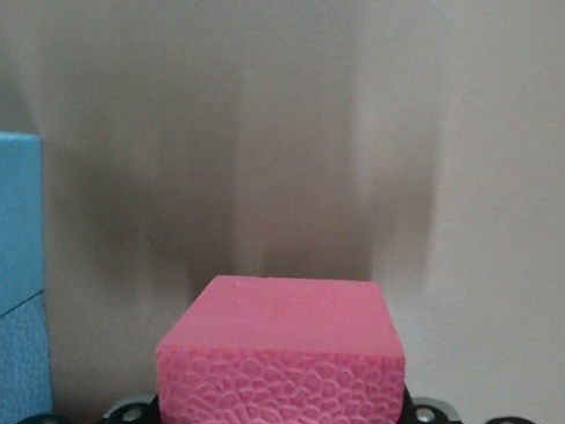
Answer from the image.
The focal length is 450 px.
**Tell me if the spot at pixel 408,290 is farther away than the red block at pixel 280,388. Write 1 for yes and 0 for no.**
1

**Estimate depth: the spot at pixel 36,245. In meters, please. Round it. Number only.**
0.18

**What's the distance to the spot at pixel 235,112 from the camera position, in meters? Round it. Number only.**
0.17

**Seen from the camera, which is farther off, the spot at pixel 441,236 or the spot at pixel 353,395?**
spot at pixel 441,236

**Estimate the distance between the camera and the spot at pixel 496,21. In meters, please. Round it. Number only.**
0.16

**What's the depth to the spot at pixel 502,90, in meters? Round it. Number only.**
0.16

**what is distance between the red block at pixel 280,388 and the spot at pixel 496,21
In meters, please. Round it. Number only.**
0.14

